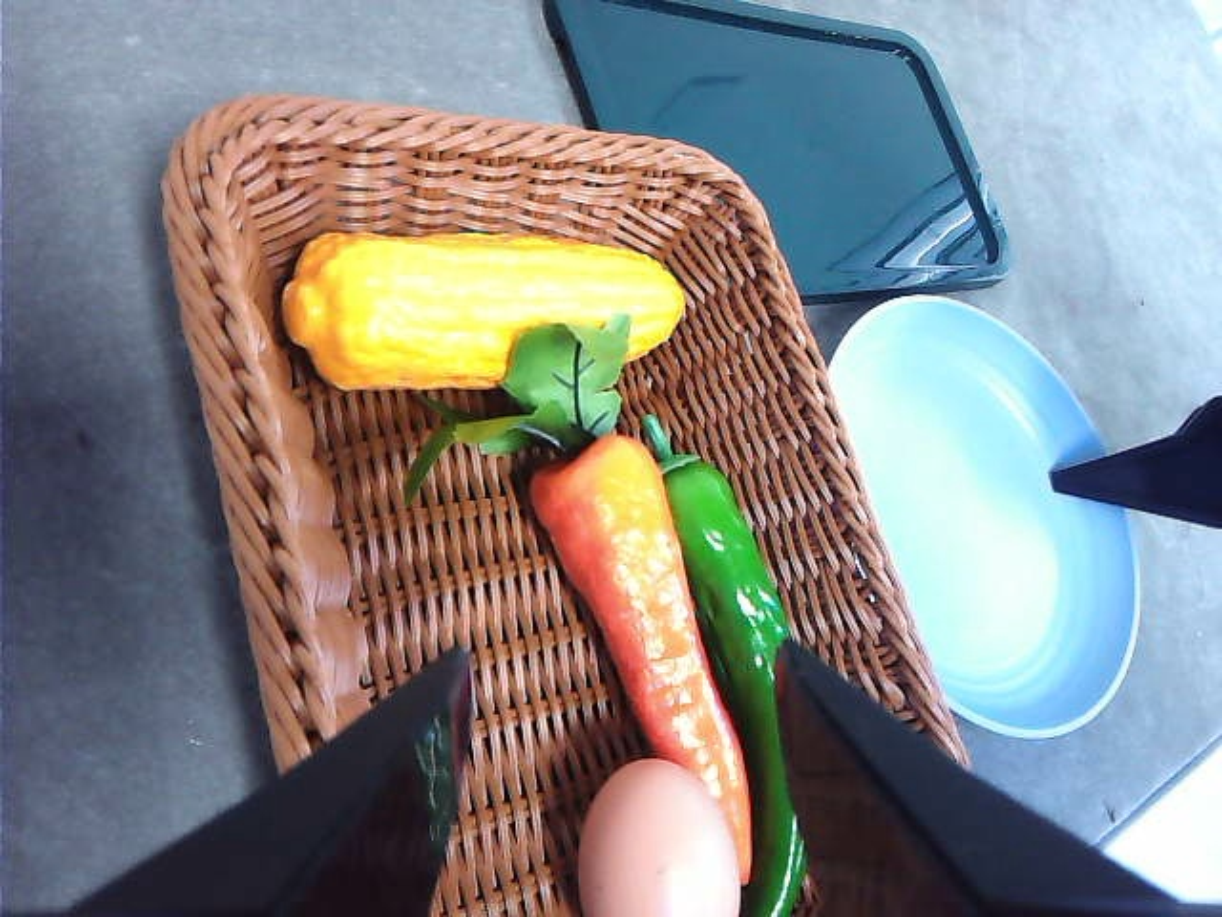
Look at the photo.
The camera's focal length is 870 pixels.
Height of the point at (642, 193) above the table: 5 cm
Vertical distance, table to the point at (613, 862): 4 cm
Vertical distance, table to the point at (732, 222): 6 cm
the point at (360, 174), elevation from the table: 5 cm
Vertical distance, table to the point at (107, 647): 0 cm
